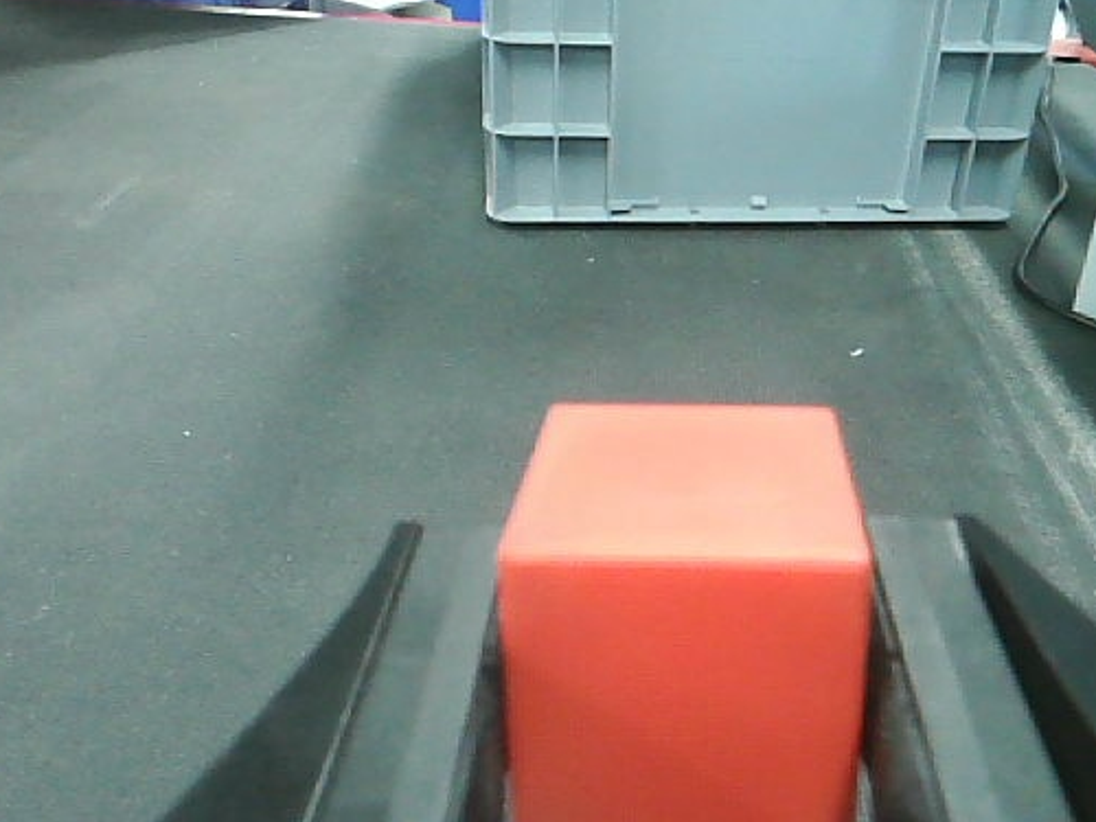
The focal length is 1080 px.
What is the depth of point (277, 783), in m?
0.072
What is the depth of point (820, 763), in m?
0.098
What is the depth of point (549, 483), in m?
0.106
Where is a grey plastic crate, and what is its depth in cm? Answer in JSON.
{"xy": [761, 16], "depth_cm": 73.6}
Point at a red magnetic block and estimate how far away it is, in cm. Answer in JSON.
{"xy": [685, 621], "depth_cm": 9.3}
